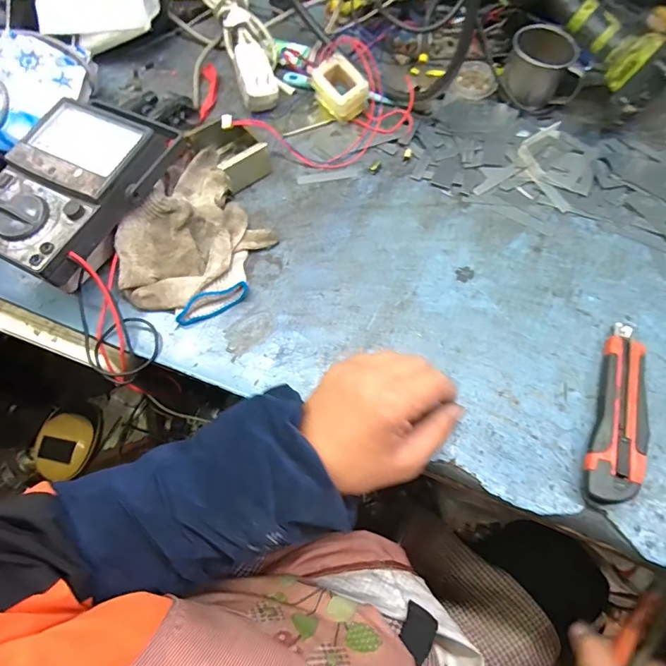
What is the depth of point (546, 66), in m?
0.466
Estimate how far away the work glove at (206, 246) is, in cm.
43.4
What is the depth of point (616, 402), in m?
0.346
